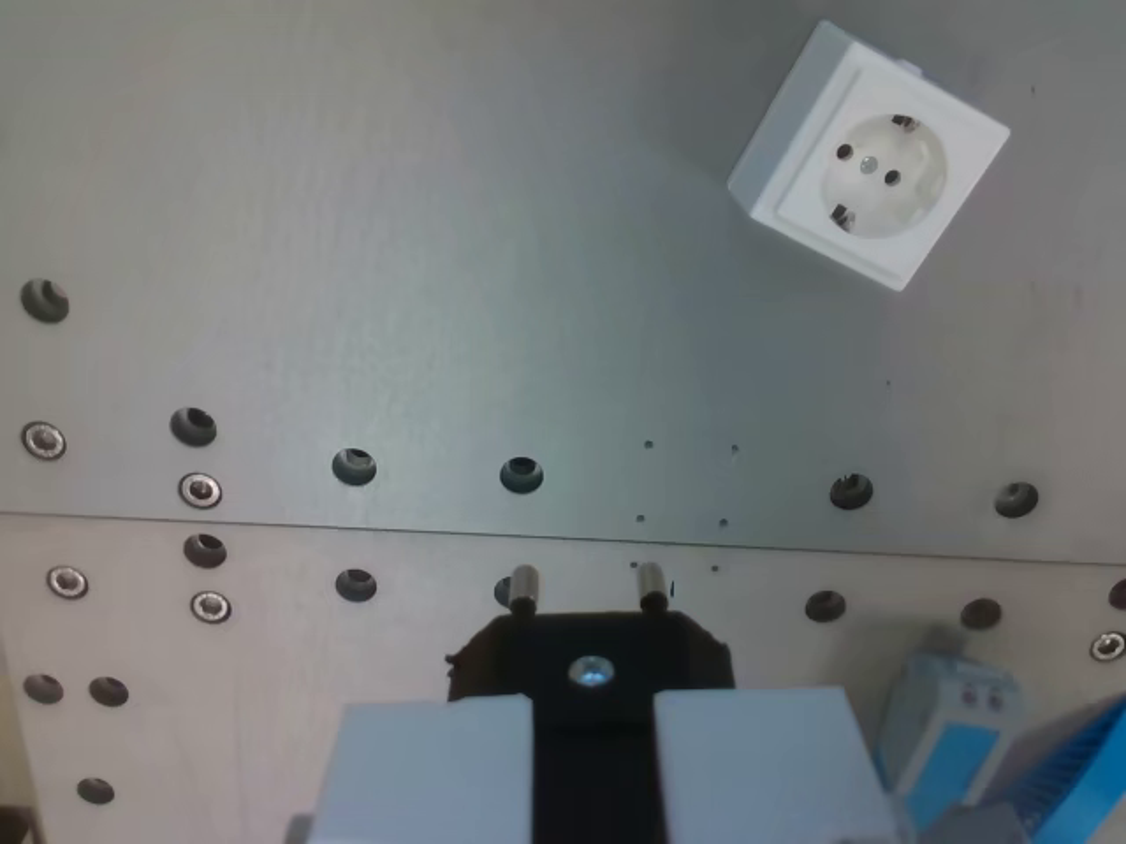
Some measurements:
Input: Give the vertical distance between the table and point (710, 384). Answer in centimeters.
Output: 0.0 cm
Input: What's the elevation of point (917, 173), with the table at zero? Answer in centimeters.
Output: 3.8 cm
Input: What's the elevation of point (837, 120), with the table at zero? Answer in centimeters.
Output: 5.1 cm
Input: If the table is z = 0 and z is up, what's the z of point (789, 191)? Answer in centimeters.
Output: 5.2 cm
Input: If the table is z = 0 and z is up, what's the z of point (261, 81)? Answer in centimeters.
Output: 0.0 cm
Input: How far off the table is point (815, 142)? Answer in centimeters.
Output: 5.0 cm
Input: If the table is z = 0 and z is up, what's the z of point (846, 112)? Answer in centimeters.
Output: 5.2 cm
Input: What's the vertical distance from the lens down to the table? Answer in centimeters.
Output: 39.1 cm
